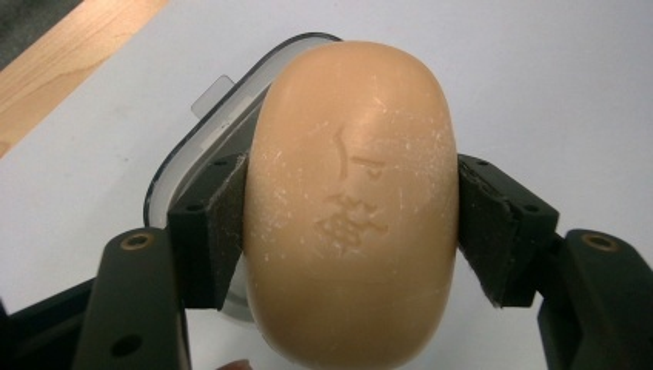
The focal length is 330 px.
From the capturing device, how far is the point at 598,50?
21.3 centimetres

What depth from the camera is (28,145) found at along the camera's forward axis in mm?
194

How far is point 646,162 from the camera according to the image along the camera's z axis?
7.83 inches

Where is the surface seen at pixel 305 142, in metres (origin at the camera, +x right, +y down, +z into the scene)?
(-0.005, -0.011, 0.084)

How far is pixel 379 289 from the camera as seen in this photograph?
0.260 ft

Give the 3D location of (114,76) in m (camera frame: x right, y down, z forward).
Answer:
(-0.130, -0.067, 0.205)

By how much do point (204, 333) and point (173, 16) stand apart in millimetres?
196

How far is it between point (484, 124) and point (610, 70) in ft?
0.303

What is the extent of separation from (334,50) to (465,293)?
0.152 meters

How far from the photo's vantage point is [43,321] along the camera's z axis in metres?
0.063

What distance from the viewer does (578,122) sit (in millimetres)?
203

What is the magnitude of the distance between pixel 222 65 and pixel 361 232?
0.172 metres

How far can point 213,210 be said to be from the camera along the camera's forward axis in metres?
0.075

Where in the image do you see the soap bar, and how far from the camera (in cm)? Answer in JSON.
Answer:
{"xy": [351, 201], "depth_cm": 7.9}

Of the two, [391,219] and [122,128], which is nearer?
[391,219]

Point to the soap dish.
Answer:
[185, 165]

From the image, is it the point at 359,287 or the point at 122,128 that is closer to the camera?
the point at 359,287

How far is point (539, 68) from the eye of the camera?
0.209m
